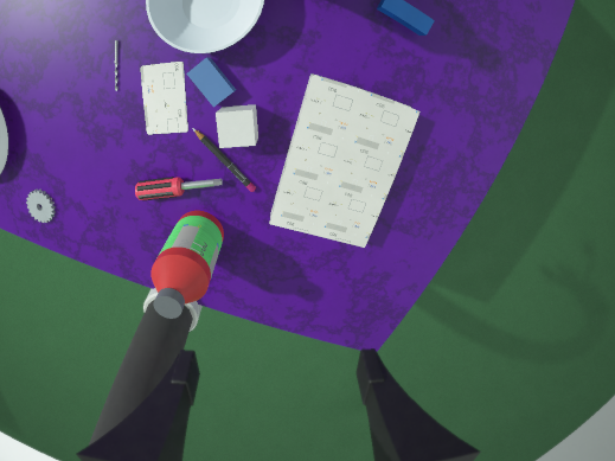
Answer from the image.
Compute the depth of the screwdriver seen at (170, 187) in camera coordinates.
40.9 cm

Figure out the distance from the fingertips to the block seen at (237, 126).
27.8 cm

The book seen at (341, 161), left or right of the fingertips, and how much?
right: 7.3 cm

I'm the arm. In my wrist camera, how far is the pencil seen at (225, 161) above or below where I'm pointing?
up: 1.0 cm

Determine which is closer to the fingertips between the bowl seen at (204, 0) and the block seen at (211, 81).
the block

